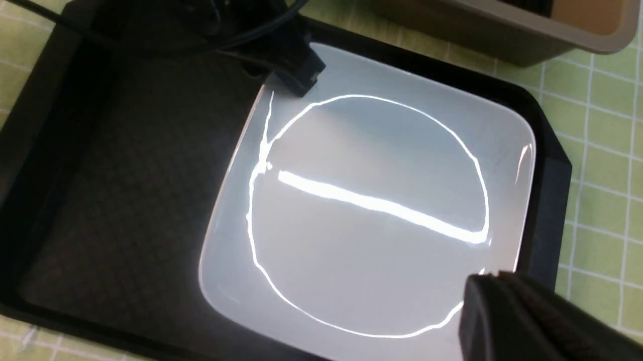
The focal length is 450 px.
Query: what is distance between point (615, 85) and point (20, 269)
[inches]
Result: ~21.2 inches
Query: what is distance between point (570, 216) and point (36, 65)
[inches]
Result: ~18.0 inches
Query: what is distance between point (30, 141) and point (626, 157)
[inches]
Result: ~19.9 inches
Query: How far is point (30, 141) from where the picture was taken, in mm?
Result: It's 339 millimetres away.
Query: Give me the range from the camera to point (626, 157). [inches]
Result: 16.8 inches, roughly.
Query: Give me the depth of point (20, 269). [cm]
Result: I'd estimate 33.7 centimetres.
